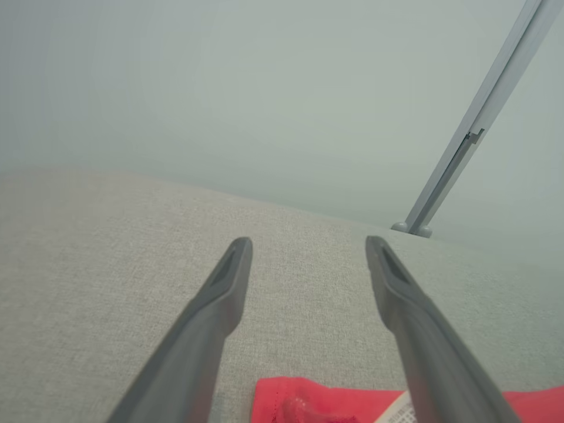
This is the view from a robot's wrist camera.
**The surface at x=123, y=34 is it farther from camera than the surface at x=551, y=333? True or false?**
True

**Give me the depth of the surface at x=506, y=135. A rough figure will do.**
585 millimetres

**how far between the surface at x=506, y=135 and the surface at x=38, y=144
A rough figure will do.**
978 millimetres

